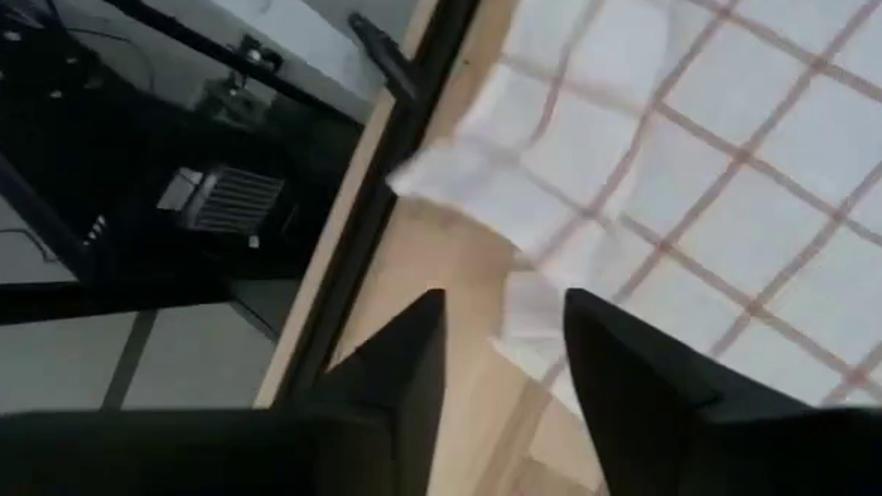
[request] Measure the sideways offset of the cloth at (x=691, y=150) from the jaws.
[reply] Right: 12.2 centimetres.
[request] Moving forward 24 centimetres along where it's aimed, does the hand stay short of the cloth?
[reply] No.
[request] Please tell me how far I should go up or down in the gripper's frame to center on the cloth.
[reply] Up: 0.2 centimetres.
